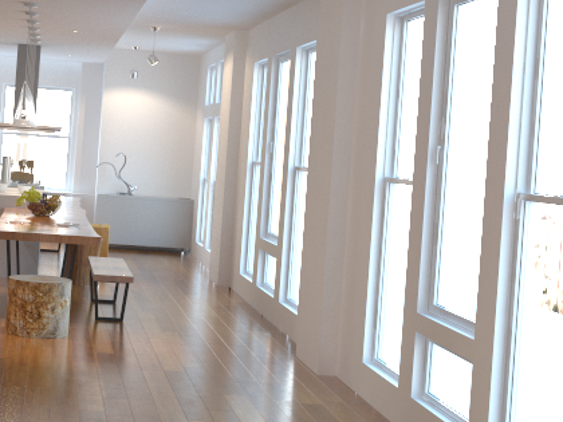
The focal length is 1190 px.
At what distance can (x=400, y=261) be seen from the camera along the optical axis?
23.0ft

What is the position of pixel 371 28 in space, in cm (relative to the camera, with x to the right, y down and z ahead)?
(57, -116, 761)

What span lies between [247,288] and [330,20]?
156 inches

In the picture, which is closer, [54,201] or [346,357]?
[346,357]

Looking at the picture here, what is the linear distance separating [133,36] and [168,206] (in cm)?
284

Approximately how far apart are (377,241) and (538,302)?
231 cm

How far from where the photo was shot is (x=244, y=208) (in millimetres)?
11986

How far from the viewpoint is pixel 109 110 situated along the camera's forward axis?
635 inches

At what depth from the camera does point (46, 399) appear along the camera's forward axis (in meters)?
6.49

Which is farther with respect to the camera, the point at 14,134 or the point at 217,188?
the point at 14,134

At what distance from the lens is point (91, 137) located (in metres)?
16.6

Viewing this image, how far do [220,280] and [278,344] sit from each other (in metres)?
3.60

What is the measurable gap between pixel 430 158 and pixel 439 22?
721 mm

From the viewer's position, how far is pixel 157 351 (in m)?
8.31

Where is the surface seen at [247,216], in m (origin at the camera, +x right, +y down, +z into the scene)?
(-0.35, 0.05, 11.99)

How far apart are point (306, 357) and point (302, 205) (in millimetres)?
1727

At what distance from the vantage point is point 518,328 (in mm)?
5300

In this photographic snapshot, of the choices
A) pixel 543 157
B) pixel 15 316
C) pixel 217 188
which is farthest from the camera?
pixel 217 188

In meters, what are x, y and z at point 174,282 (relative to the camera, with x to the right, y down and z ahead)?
(-1.13, 0.75, 12.63)

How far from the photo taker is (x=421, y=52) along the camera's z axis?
21.6ft

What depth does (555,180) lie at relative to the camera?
5.09m

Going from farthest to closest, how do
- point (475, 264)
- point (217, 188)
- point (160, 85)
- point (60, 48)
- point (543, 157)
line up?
point (160, 85)
point (60, 48)
point (217, 188)
point (475, 264)
point (543, 157)

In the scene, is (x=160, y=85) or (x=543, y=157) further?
(x=160, y=85)
